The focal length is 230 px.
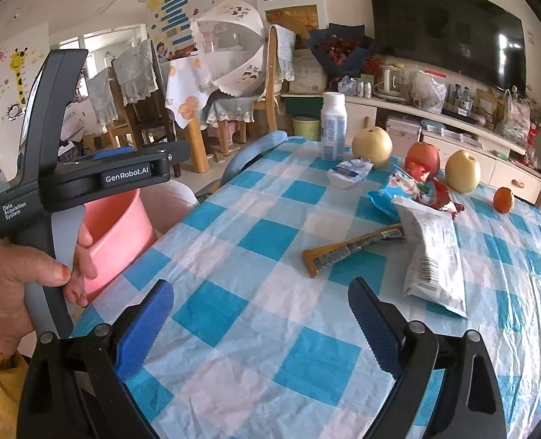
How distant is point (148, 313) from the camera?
0.263 ft

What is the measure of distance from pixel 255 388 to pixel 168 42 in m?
2.828

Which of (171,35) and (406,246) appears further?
(171,35)

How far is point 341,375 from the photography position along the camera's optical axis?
0.467 ft

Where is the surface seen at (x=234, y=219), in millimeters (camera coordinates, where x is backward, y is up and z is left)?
(-306, 1, 48)

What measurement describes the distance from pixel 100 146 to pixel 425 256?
3.871m

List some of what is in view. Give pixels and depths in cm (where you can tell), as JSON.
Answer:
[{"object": "small orange", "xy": [503, 200]}, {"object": "blue wrapper", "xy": [391, 192]}, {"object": "white bottle", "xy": [333, 126], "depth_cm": 38.8}, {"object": "tan stick wrapper", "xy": [350, 250], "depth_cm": 22.6}, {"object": "red wrapper", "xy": [442, 196], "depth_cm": 27.0}, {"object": "white snack bag", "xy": [433, 251], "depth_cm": 18.3}]

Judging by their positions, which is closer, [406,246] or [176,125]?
[406,246]

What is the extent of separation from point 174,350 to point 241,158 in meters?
0.376

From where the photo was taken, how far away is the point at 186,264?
24.5 centimetres

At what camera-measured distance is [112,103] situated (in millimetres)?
1138

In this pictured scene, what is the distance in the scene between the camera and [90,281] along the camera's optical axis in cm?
20.3

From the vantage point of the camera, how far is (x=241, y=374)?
15.0 centimetres

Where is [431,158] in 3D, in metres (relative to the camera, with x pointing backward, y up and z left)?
(-0.331, 0.110, -0.297)

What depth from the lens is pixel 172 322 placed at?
0.614ft

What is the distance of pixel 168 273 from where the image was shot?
0.771 feet

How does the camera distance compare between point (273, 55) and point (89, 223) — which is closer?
point (89, 223)

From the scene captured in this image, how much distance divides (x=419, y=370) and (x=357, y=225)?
24.6cm
